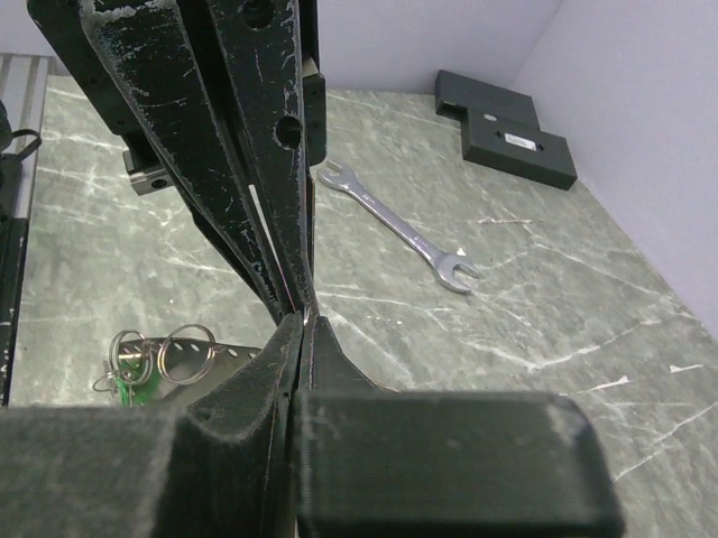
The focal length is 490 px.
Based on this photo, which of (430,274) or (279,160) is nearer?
(279,160)

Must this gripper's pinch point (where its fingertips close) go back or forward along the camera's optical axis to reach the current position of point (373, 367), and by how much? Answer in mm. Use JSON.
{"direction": "forward", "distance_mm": 283}

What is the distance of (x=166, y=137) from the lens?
0.124 m

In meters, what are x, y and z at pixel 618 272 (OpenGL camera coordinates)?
(0.317, -0.005, -0.616)

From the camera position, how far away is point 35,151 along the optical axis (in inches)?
18.95

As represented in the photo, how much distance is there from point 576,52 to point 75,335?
2.496ft

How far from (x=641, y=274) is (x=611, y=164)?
169 millimetres

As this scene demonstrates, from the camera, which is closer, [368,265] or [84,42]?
[84,42]

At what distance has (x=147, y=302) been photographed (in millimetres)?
408

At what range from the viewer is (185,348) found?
38.5 cm

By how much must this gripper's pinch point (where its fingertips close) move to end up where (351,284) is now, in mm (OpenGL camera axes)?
(8, 3, -337)

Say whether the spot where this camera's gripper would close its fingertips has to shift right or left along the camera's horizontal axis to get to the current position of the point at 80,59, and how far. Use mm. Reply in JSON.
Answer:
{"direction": "left", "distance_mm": 57}

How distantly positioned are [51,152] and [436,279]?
427 mm

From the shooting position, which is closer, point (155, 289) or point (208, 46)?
point (208, 46)

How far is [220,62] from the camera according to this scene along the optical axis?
0.400 ft

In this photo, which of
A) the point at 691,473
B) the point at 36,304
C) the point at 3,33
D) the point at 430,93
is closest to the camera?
the point at 36,304

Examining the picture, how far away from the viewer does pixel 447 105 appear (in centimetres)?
73.8

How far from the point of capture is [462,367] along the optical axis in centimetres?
45.8

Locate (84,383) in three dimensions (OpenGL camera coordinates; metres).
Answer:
(-0.206, -0.086, -0.351)

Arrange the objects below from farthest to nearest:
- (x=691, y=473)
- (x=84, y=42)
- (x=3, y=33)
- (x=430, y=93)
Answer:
(x=430, y=93) → (x=3, y=33) → (x=691, y=473) → (x=84, y=42)

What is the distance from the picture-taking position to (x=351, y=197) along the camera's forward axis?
1.868 ft

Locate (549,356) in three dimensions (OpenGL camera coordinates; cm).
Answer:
(18.8, -8.8, -49.6)

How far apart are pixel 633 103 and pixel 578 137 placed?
0.092 metres

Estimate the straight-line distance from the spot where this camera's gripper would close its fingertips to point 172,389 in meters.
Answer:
0.258

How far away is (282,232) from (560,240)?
1.815ft

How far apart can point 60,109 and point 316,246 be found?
13.42 inches

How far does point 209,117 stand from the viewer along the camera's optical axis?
0.412 feet
